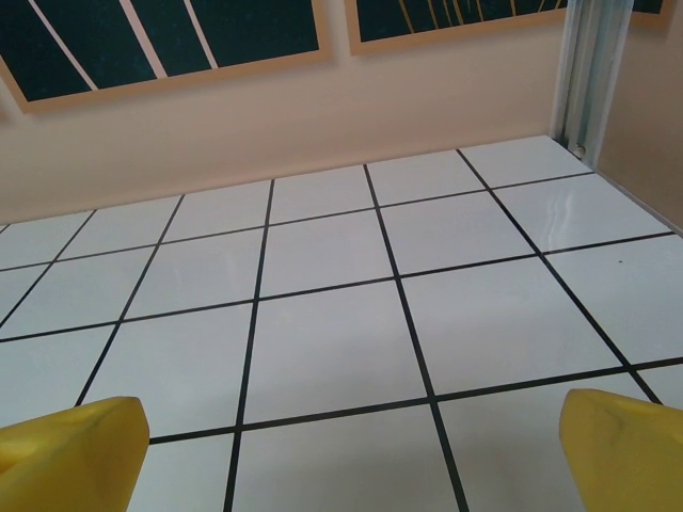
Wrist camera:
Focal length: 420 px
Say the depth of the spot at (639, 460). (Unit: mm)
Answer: approximately 69 millimetres
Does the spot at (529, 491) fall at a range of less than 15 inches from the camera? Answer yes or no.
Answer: yes
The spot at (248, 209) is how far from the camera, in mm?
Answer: approximately 411 millimetres
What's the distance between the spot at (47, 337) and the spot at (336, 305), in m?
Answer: approximately 0.208 metres
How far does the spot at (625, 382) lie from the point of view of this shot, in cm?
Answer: approximately 20.5 centimetres
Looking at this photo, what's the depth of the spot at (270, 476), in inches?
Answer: approximately 7.6 inches
